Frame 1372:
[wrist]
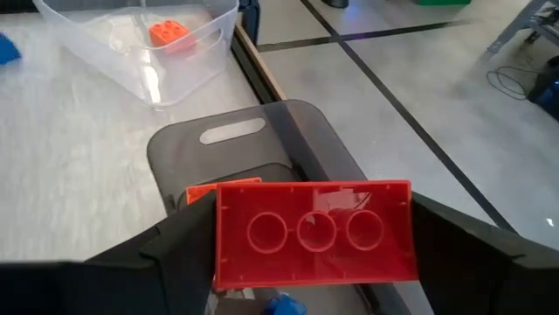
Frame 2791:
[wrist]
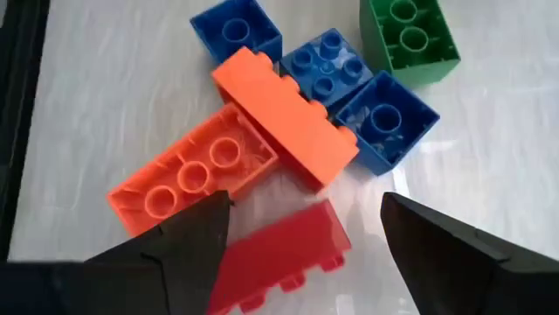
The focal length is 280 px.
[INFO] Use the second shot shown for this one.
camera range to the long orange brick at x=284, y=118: 108 mm
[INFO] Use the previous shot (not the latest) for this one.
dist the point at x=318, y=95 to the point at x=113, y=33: 1191 mm
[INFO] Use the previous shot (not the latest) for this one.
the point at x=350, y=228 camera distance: 88 mm
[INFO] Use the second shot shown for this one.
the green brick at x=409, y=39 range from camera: 129 mm
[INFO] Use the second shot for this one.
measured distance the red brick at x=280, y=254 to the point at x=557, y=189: 133 mm
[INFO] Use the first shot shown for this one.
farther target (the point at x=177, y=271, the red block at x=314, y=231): the red block at x=314, y=231
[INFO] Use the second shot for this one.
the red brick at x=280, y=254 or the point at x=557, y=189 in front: the red brick at x=280, y=254
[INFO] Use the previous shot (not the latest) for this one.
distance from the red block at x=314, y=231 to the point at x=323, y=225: 3 mm
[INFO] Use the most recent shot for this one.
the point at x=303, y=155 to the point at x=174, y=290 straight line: 61 mm
